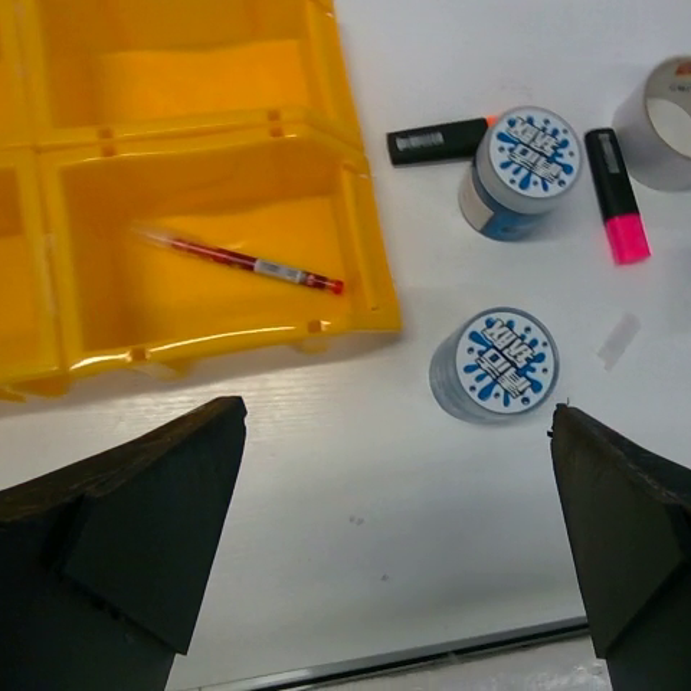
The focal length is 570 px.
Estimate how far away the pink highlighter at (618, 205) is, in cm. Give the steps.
Physical size: about 10.4 cm
Edges: (598, 130), (634, 262)
Apparent size = sqrt((634 - 598)^2 + (262 - 130)^2) = 137 px
Distance from the camera = focal length * physical size / apparent size = 570 * 10.4 / 137 = 43.3 cm
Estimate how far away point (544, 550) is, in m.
0.377
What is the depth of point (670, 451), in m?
0.403
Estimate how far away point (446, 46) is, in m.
0.424
